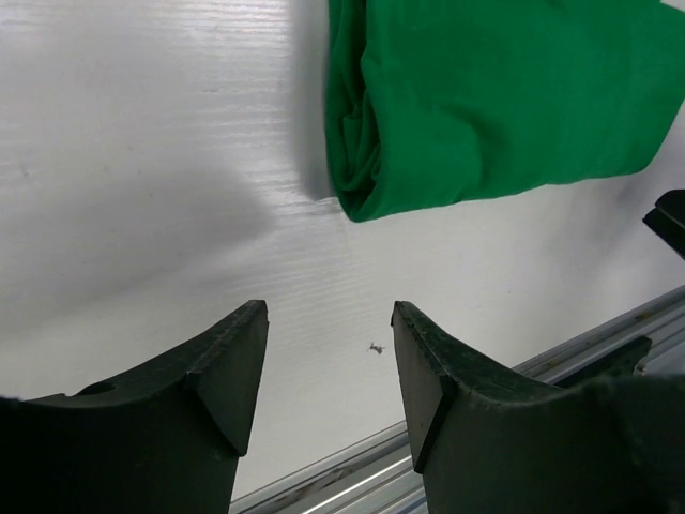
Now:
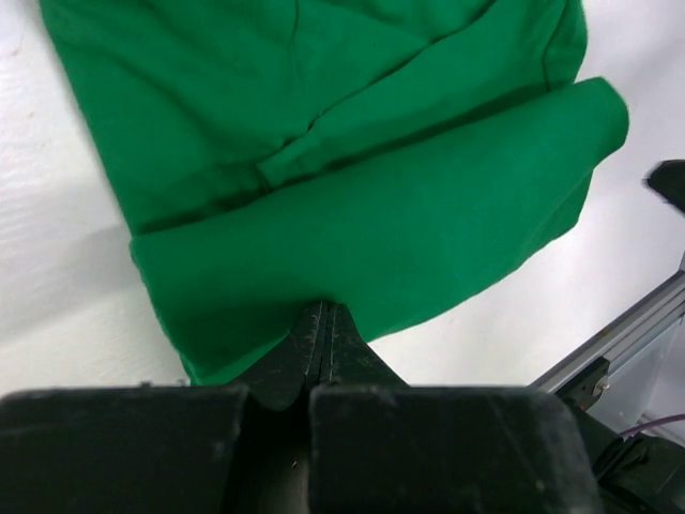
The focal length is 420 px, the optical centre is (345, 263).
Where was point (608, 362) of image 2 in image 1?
[650, 342]
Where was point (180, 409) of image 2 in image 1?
on the gripper
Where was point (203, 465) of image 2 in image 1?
on the gripper
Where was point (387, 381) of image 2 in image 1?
on the gripper
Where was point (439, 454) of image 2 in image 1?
on the gripper
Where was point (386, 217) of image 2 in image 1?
out of view
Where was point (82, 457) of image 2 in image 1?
on the gripper
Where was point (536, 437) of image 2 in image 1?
on the gripper
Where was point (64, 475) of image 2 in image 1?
on the gripper
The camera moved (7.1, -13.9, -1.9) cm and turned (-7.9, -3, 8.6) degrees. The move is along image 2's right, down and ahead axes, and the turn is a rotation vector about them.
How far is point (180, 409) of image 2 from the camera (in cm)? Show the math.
Match in image 1: it moves with the camera, so can't triangulate
Estimated depth ~ 3.3 cm
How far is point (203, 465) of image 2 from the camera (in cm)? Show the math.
Match in image 1: it moves with the camera, so can't triangulate
Estimated depth ~ 3.1 cm
